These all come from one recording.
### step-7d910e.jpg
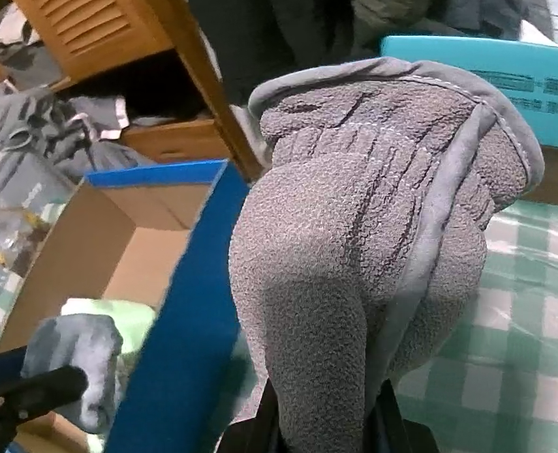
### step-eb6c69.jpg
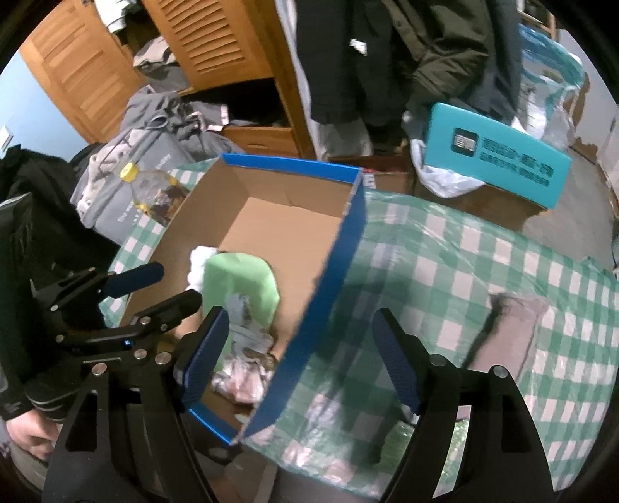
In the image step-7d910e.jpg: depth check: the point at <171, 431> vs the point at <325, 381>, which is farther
The point at <171, 431> is further away.

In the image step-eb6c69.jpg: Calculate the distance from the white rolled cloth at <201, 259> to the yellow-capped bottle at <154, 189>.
Around 5.3 inches, point to point.

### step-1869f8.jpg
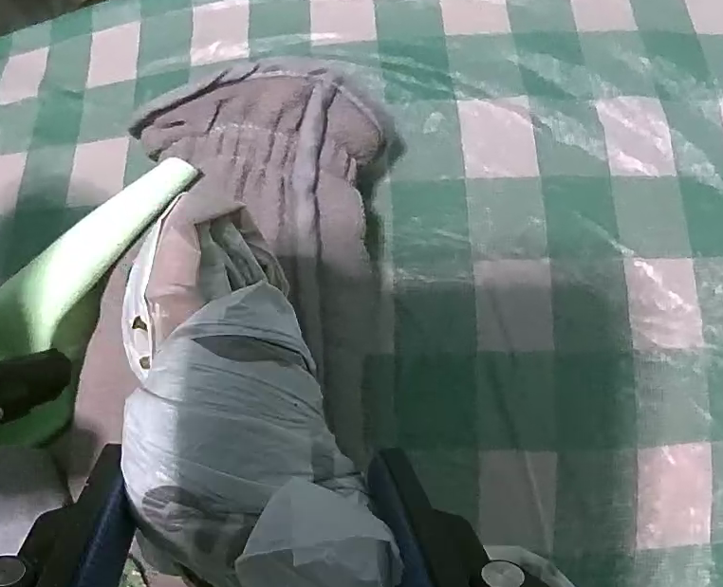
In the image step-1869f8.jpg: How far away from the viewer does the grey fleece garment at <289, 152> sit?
The depth is 7.2 inches.

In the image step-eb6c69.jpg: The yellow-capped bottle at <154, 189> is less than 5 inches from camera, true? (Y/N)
N.

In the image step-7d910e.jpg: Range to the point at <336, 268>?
3.5 inches.

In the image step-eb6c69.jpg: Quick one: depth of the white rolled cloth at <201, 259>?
It's about 13.0 inches away.

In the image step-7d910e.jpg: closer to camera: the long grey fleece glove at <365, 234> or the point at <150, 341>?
Should be the long grey fleece glove at <365, 234>.

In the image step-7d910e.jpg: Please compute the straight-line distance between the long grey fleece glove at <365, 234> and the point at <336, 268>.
Close to 0.5 inches.

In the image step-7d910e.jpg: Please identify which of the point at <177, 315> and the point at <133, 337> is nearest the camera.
The point at <177, 315> is nearer.

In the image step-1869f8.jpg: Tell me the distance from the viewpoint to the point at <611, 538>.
It's 6.9 inches away.

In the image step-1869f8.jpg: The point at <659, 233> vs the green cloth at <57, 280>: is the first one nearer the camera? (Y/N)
N.

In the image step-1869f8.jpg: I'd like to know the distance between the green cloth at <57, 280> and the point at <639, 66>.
The distance is about 9.7 inches.

